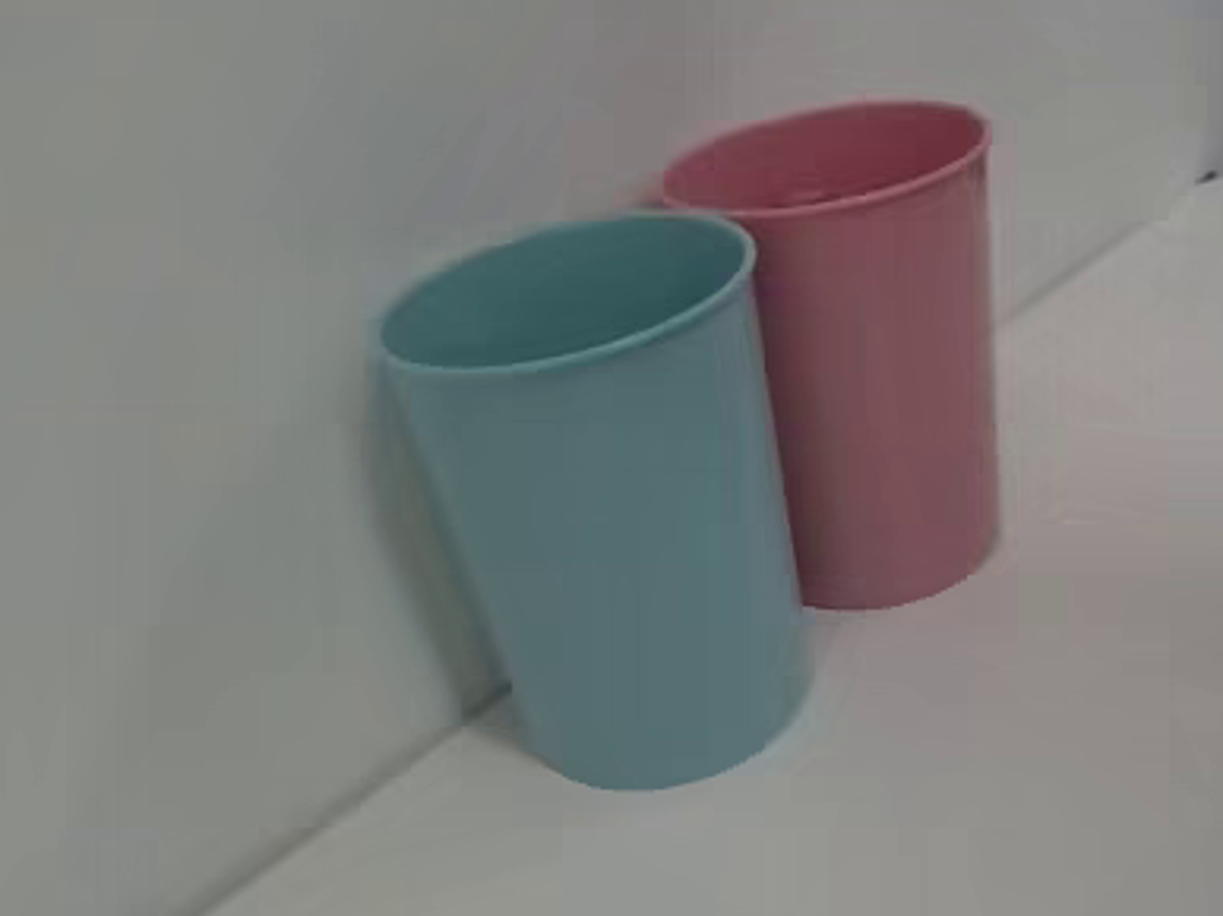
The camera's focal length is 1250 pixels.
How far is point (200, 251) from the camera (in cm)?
49.1
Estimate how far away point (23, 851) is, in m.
0.511
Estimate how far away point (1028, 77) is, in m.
0.837
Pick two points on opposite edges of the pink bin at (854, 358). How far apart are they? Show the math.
Actual span ≈ 26.9 cm
Opposite edges: (821, 110), (836, 612)
Apparent span = √((836 − 821)² + (612 − 110)²) = 502 px
